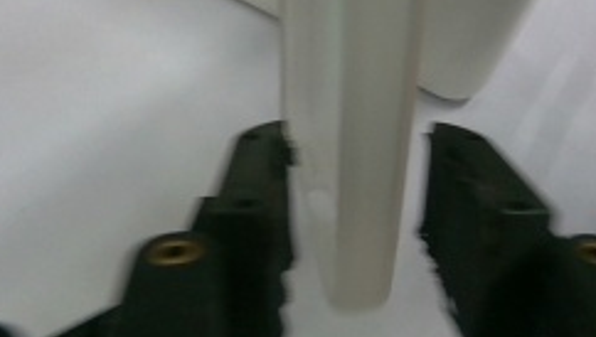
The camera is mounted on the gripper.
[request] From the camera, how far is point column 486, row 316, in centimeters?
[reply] 8.0 cm
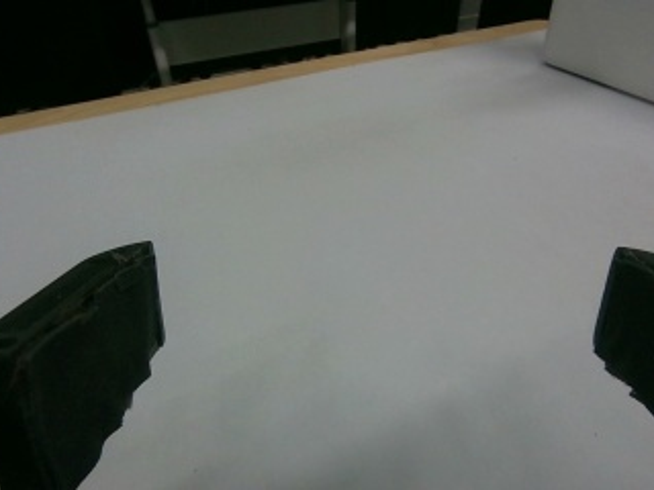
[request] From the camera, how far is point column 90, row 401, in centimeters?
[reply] 6.8 cm
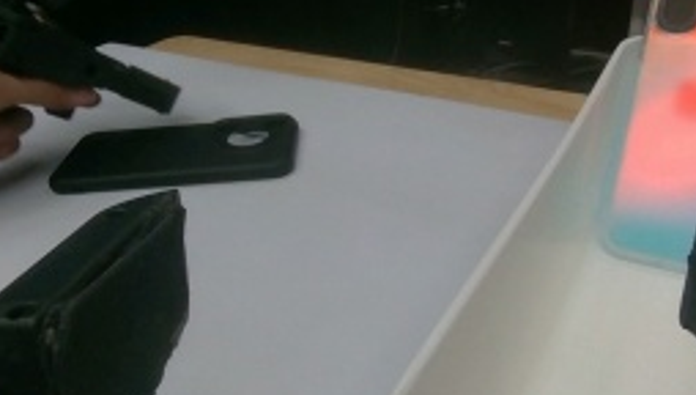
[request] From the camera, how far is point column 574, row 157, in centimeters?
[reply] 22.5 cm
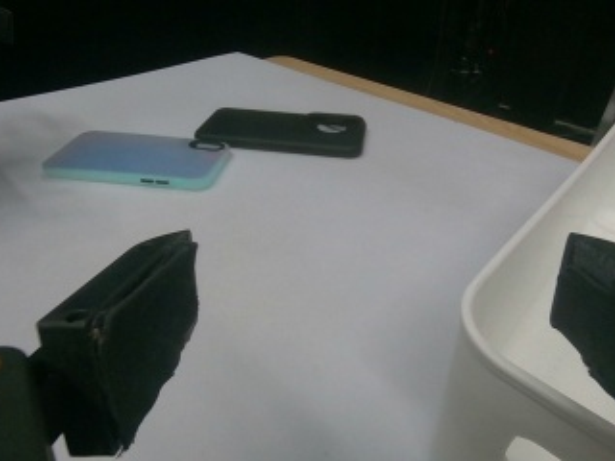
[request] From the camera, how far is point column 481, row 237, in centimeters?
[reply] 29.2 cm
